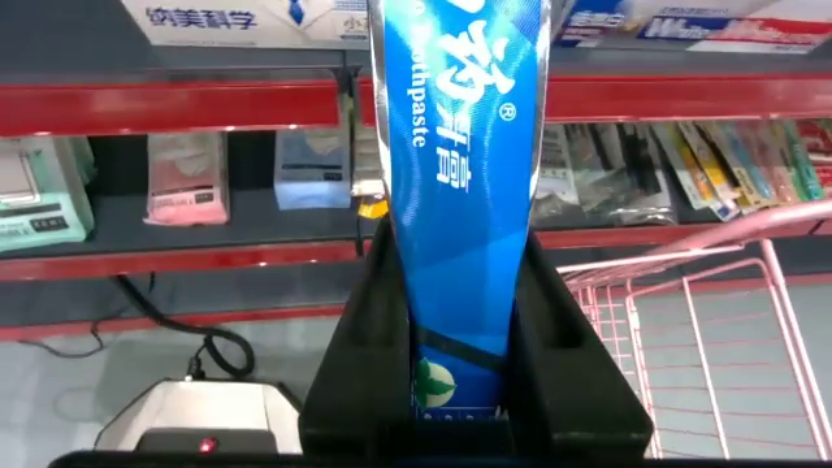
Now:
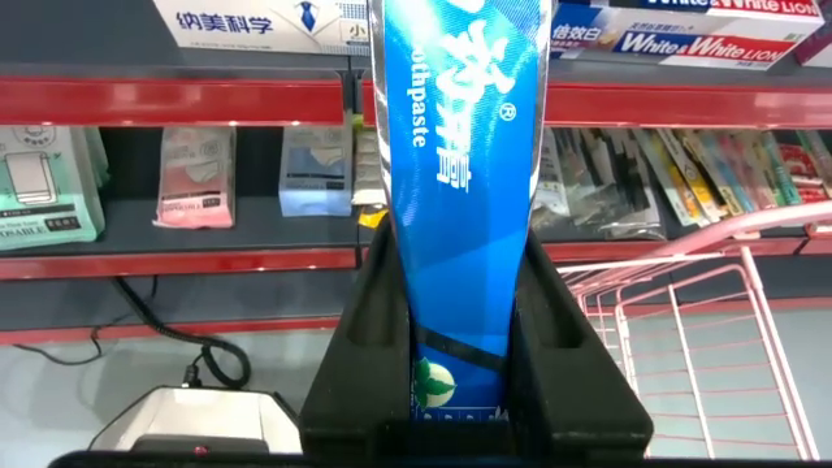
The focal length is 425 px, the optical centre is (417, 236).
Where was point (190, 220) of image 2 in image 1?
[183, 217]
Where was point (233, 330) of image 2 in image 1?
[235, 320]
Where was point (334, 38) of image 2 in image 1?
[327, 32]
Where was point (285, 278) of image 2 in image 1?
[285, 267]
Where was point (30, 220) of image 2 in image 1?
[14, 221]
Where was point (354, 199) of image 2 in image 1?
[353, 190]
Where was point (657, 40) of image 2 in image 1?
[687, 25]
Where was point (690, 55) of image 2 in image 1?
[723, 40]
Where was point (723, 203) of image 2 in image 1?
[737, 185]
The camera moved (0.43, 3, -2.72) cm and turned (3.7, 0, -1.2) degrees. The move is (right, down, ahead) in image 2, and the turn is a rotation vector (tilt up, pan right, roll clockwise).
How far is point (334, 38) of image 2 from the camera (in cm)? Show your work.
In image 1: (327, 32)
Lens distortion: small
With the camera's turn undone = (327, 32) rotated by (-3.7, 0, 1.2) degrees = (333, 63)
Shift in y = 63 - 38 = 25 px
Pixels from centre = 63 - 236 = -173 px
Depth = (focal length × move down - pixels from centre × move ahead) / shift = (425 × 3 - (-173) × (-2.72)) / 25 = (1275 - 470.56) / 25 = 804.44 / 25 = 32.2 cm
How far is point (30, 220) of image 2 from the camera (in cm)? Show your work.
In image 1: (14, 221)
Lens distortion: small
With the camera's turn undone = (14, 221) rotated by (-3.7, 0, 1.2) degrees = (14, 240)
Shift in y = 240 - 220 = 20 px
Pixels from centre = 240 - 236 = 4 px
Depth = (focal length × move down - pixels from centre × move ahead) / shift = (425 × 3 - 4 × (-2.72)) / 20 = (1275 - (-10.88)) / 20 = 1285.88 / 20 = 64.3 cm
